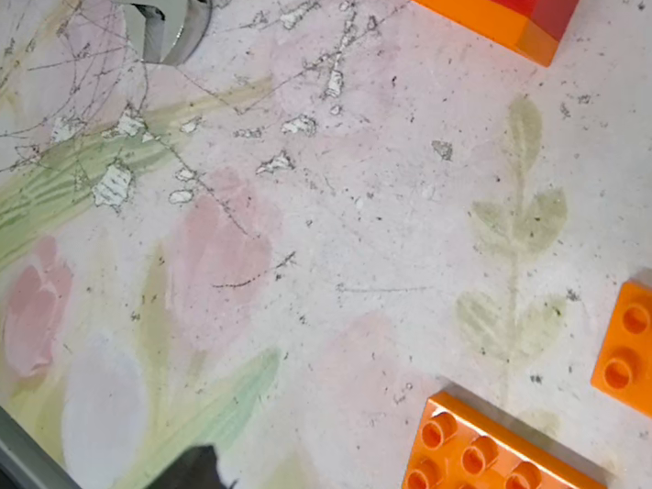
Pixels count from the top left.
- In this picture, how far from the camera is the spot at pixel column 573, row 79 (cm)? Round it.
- I'd estimate 19 cm.
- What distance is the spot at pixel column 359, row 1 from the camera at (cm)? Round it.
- Roughly 25 cm from the viewpoint.
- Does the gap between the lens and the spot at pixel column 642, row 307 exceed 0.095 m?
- yes
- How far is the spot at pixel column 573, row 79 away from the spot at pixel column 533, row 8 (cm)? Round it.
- Roughly 3 cm in a straight line.
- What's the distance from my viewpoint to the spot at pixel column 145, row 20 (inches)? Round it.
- Its depth is about 12 in.
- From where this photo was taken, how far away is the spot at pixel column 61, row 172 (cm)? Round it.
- I'd estimate 37 cm.
